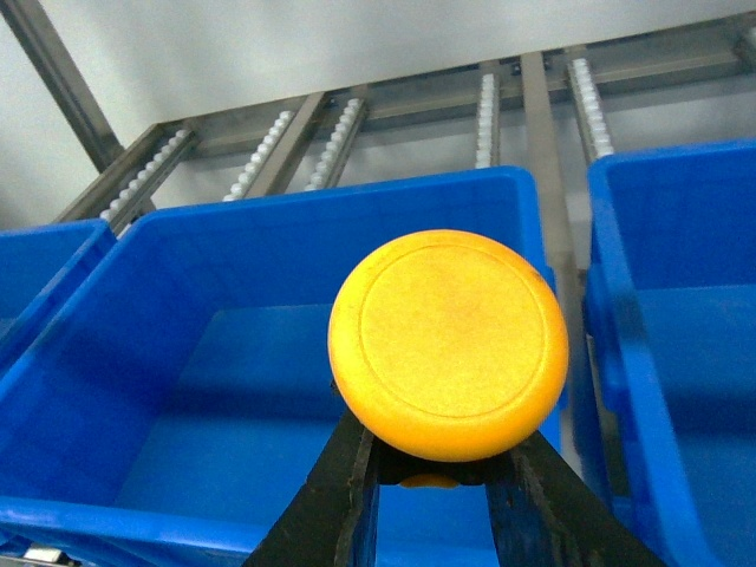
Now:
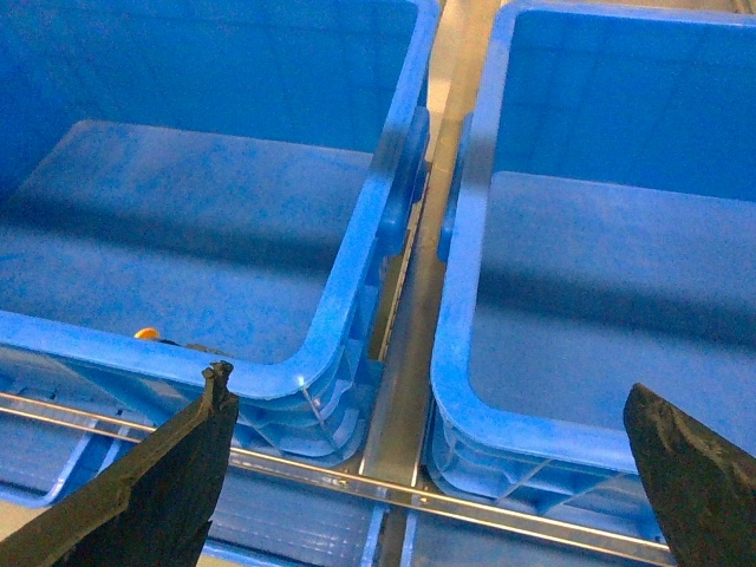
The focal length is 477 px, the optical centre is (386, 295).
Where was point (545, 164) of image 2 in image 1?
[651, 278]
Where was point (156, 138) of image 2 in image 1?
[283, 316]
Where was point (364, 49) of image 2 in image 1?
[468, 217]
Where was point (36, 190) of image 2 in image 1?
[191, 381]
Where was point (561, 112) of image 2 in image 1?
[660, 234]
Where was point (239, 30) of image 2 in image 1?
[357, 222]
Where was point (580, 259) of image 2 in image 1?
[719, 366]
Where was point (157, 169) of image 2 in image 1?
[290, 344]
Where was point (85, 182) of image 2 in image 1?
[231, 366]
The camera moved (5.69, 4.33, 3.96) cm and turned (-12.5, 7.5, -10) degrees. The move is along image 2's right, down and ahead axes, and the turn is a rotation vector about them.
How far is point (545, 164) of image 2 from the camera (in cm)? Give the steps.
In image 1: (651, 278)
Lens distortion: small
Without the rotation = (651, 278) rotated by (12.5, -7.5, 10) degrees = (587, 216)
Disparity in y = 216 − 164 = 52 px
Pixels from centre = 216 − 295 = -79 px
Depth = (focal length × move down − pixels from centre × move ahead) ÷ disparity = (477 × 4.33 − (-79) × 3.96) ÷ 52 = (2065.41 − (-312.84)) ÷ 52 = 2378.25 ÷ 52 = 45.7 cm
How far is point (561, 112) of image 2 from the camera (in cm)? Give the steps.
In image 1: (660, 234)
Lens distortion: small
Without the rotation = (660, 234) rotated by (12.5, -7.5, 10) degrees = (607, 175)
Disparity in y = 175 − 112 = 63 px
Pixels from centre = 175 − 295 = -120 px
Depth = (focal length × move down − pixels from centre × move ahead) ÷ disparity = (477 × 4.33 − (-120) × 3.96) ÷ 63 = (2065.41 − (-475.2)) ÷ 63 = 2540.61 ÷ 63 = 40.3 cm
